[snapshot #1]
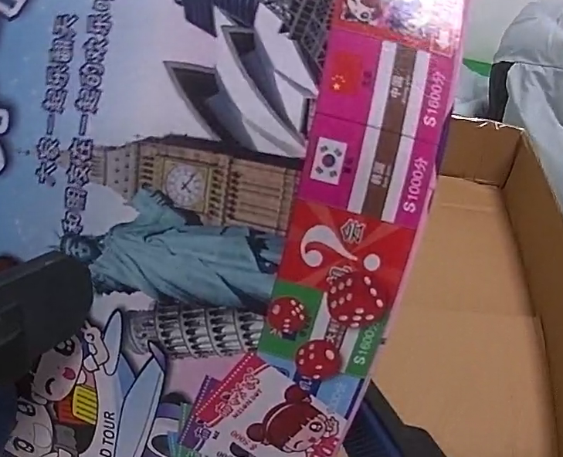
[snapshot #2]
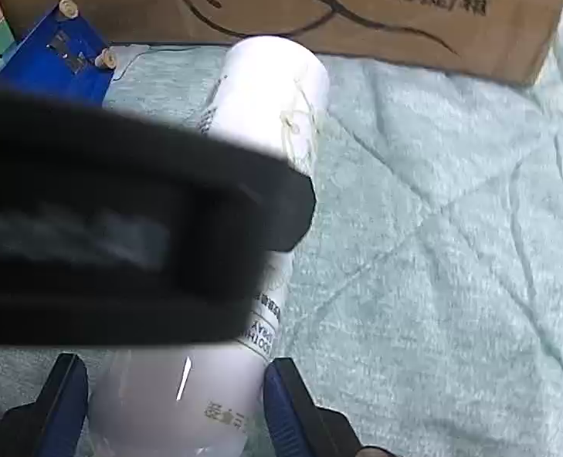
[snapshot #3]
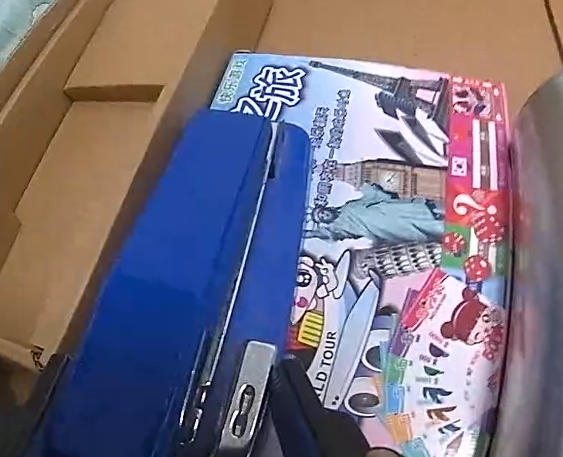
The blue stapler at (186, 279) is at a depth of 4.7 inches.
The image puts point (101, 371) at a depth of 4.0 inches.
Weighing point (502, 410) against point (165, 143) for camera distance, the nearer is point (502, 410).
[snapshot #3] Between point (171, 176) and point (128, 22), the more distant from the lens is point (128, 22).
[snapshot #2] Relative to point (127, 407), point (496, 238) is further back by 2.7 inches.
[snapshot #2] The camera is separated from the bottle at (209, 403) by 3.9 inches.
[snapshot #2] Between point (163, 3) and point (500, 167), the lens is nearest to point (500, 167).
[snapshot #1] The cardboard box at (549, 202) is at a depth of 14.4 inches.
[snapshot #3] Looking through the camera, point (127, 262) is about 4.8 inches away.
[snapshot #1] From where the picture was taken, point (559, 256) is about 13.1 inches away.
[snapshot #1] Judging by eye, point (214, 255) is 3.4 inches from the camera.
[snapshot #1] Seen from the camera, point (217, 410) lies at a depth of 3.6 inches.
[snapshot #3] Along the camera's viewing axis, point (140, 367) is 4.1 inches out.
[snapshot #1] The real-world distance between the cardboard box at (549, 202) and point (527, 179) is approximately 2.1 inches.
